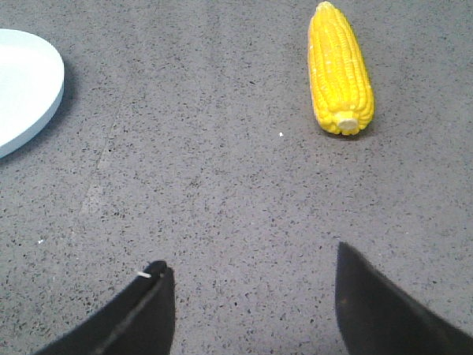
Q1. Where, left or right, would the corn be in a top-bottom flipped copy of the picture?
A1. right

Q2. Is the corn closer to the left or right edge of the photo?
A2. right

